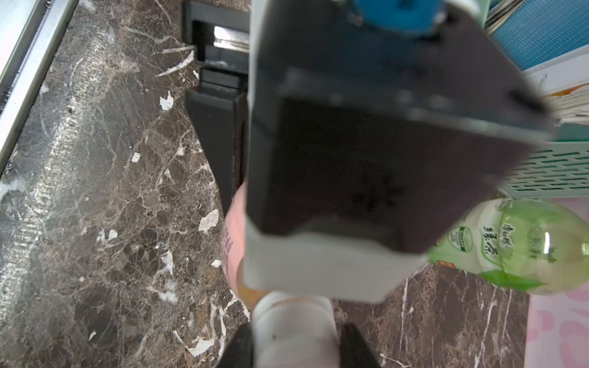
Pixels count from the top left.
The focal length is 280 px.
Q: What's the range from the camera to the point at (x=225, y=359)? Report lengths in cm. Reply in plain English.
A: In this image, the depth of the point at (x=225, y=359) is roughly 7.7 cm.
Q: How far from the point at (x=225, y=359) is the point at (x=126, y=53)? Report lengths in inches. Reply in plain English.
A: The distance from the point at (x=126, y=53) to the point at (x=225, y=359) is 10.6 in.
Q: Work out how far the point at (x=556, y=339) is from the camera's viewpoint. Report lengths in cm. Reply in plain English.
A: The point at (x=556, y=339) appears at a camera distance of 46.2 cm.
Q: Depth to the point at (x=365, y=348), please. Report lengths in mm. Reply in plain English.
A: The depth of the point at (x=365, y=348) is 82 mm.
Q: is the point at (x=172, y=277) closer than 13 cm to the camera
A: No
